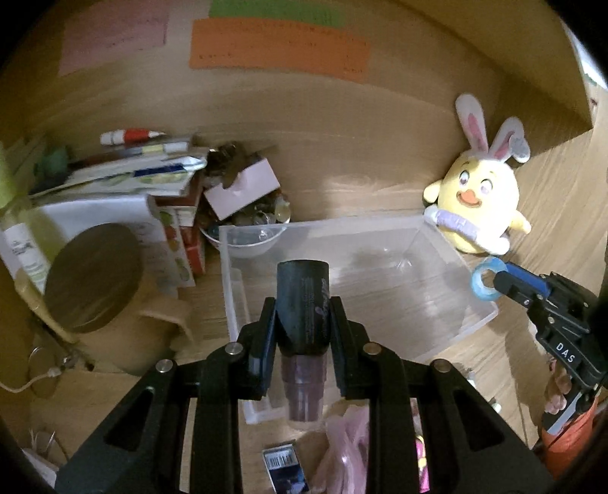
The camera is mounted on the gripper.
Operator: Which is closer: the surface at (144, 241), the surface at (192, 229)?
Robot: The surface at (144, 241)
Operator: What distance separates the surface at (128, 166) from the camera?
Robot: 144 millimeters
Operator: Find the distance between the surface at (209, 293) and the camera.
Robot: 239 millimeters
Operator: Estimate depth: the surface at (183, 81).
Robot: 178 millimeters
Operator: Now determine: the surface at (228, 340) or the surface at (311, 320), which is farther from the camera?
Robot: The surface at (228, 340)
